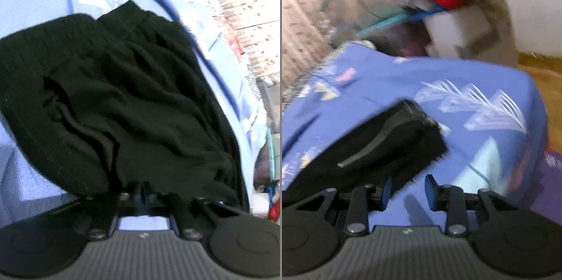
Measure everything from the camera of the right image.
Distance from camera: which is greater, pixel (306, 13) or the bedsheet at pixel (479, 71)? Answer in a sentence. Of the pair pixel (306, 13) and the bedsheet at pixel (479, 71), the one farther out is pixel (306, 13).
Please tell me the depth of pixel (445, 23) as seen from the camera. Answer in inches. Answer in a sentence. Pixel (445, 23) lies at roughly 15.6 in from the camera.
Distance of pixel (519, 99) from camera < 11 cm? no
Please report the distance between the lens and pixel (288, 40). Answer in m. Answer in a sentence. From where the picture was taken, pixel (288, 40) is about 0.789 m away.
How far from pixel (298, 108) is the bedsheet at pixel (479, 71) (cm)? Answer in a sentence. Taking depth into account, the bedsheet at pixel (479, 71) and pixel (298, 108) are 59.5 cm apart.
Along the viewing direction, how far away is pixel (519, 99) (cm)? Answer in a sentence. Pixel (519, 99) lies at roughly 25.3 cm from the camera.
